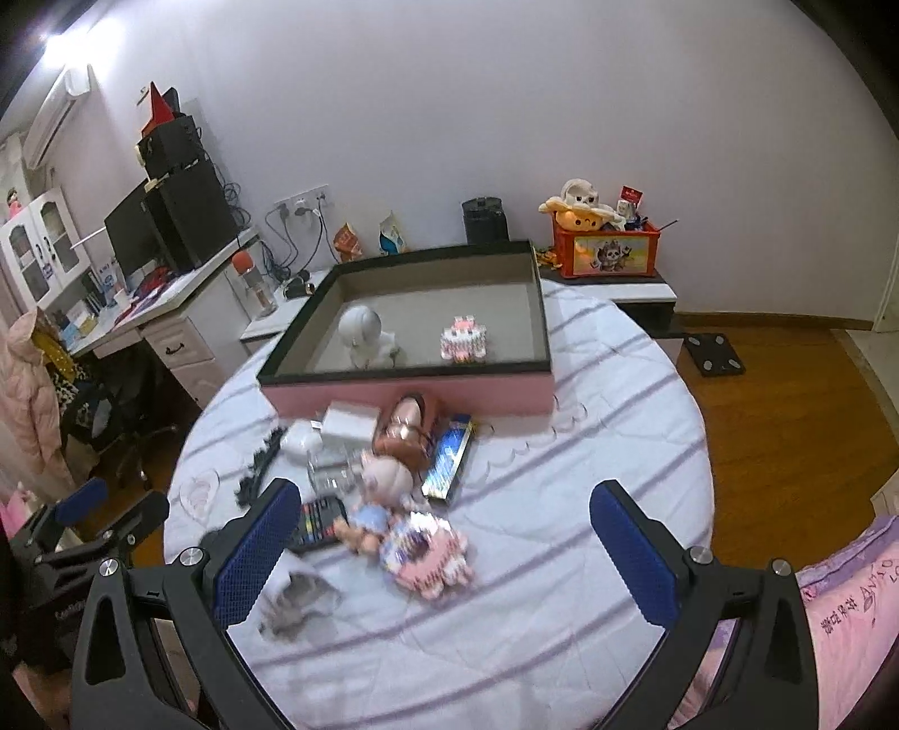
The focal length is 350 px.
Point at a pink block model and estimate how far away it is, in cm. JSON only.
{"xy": [430, 553], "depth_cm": 20.2}
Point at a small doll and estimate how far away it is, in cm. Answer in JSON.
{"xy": [374, 506], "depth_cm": 23.5}
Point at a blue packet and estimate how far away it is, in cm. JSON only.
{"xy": [447, 458], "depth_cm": 26.0}
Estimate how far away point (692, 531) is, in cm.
18.2
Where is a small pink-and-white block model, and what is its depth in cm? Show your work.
Pixel: (464, 340)
Endpoints: (440, 340), (486, 339)
Size in the image = sqrt((486 - 440)^2 + (340 - 339)^2) = 46 px
True size: about 4.5 cm
Distance = focal length * true size / size in the image = 350 * 4.5 / 46 = 34.2 cm
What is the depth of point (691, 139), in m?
0.746
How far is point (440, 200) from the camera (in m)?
1.082
